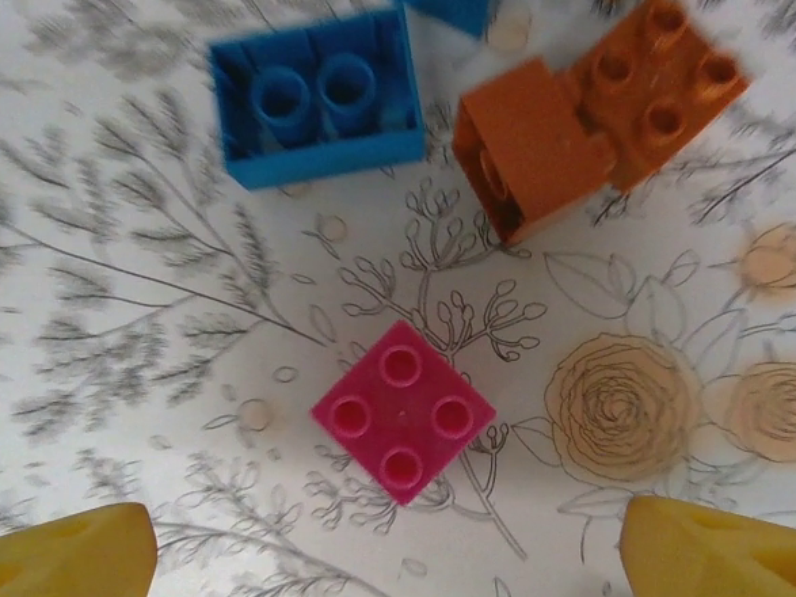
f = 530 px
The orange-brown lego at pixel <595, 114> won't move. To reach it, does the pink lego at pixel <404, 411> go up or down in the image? up
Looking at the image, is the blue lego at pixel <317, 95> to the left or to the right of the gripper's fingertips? left
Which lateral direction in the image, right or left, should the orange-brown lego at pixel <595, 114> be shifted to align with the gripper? left
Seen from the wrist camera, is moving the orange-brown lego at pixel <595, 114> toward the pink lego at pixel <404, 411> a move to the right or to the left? left
